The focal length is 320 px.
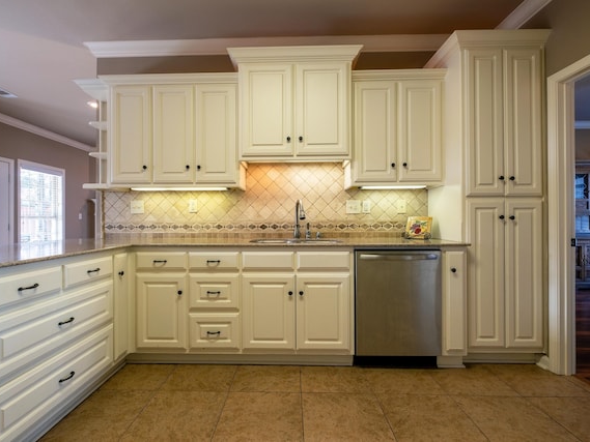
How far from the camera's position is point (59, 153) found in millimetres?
5973

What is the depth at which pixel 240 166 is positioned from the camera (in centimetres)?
256

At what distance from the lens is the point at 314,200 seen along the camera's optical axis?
2.82m

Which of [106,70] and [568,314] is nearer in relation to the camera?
[568,314]

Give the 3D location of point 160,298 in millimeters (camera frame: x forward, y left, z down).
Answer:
(2217, 953, 548)

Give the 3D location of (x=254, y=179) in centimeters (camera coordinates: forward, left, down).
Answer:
(282, 36, -37)

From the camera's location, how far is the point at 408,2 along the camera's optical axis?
2.33 m

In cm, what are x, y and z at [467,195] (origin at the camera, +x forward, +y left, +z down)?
(227, -120, -18)

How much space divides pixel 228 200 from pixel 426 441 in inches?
84.8

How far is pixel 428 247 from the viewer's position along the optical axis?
2.21 metres

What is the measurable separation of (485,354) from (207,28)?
10.7 ft

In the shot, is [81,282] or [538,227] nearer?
[81,282]

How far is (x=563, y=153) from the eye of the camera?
2.14 m

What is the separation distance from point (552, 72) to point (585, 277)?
14.1 ft

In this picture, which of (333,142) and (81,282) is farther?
(333,142)

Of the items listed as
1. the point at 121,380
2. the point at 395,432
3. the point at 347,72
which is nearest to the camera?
the point at 395,432

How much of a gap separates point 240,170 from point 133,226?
1.14 m

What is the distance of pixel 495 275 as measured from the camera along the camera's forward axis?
226 centimetres

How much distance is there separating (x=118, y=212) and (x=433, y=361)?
2.84 metres

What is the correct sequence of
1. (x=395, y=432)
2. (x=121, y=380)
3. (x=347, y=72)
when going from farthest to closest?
(x=347, y=72) > (x=121, y=380) > (x=395, y=432)

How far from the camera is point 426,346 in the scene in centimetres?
221

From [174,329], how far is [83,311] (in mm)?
643

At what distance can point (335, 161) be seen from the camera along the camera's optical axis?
268 cm
